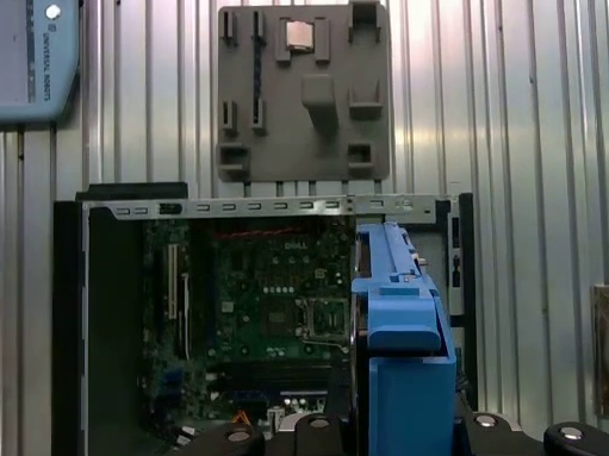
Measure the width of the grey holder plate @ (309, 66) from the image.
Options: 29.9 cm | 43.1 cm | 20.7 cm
20.7 cm
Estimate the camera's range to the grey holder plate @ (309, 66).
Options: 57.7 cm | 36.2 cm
57.7 cm
